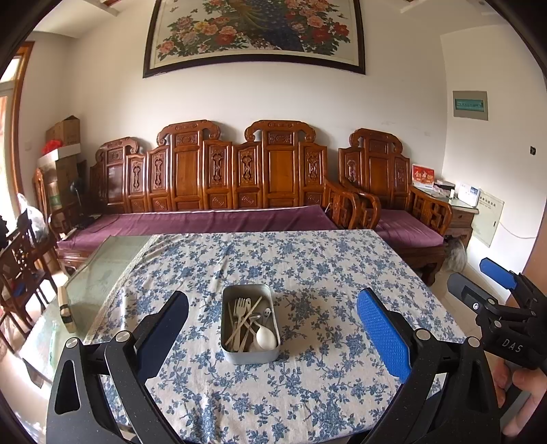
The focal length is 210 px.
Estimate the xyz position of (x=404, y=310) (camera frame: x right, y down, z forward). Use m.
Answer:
(0.382, 0.227, 0.495)

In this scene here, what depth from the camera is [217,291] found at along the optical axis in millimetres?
583

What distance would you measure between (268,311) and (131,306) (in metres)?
0.402

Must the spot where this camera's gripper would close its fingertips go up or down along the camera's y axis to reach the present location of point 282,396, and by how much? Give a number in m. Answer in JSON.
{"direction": "down", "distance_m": 0.279}

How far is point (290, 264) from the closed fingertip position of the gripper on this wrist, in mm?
590

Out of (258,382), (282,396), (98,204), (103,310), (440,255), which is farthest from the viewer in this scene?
(98,204)

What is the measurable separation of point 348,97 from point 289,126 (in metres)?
0.562

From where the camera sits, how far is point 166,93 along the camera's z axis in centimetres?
122.7

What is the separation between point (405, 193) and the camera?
1.552 m

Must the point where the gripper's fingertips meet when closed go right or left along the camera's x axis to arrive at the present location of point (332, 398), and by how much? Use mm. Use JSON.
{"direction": "right", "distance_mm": 115}

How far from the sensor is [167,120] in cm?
132.5

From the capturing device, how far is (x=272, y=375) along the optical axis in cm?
35.6

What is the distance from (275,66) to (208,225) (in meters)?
1.266

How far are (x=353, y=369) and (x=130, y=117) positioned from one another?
2063mm

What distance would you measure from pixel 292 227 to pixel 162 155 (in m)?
1.137

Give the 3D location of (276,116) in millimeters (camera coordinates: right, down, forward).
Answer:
(26, -858, 1394)

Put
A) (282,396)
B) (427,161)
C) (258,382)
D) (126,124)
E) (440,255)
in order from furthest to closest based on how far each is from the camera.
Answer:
(427,161), (126,124), (440,255), (258,382), (282,396)

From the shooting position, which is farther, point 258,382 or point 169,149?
point 169,149

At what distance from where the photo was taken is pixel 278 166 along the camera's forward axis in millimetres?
1472

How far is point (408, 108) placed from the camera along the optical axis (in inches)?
52.85

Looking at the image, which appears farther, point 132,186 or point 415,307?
point 132,186

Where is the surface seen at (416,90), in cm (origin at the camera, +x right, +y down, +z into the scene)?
(132.1, -131.1, 126.4)

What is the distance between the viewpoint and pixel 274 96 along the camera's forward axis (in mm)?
1325

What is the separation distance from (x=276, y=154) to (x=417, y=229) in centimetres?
113.1

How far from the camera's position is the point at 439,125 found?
1387mm

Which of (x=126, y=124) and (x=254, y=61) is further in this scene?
(x=126, y=124)

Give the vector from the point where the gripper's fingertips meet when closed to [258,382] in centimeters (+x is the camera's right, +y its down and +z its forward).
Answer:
(-2.8, 26.3, 20.9)
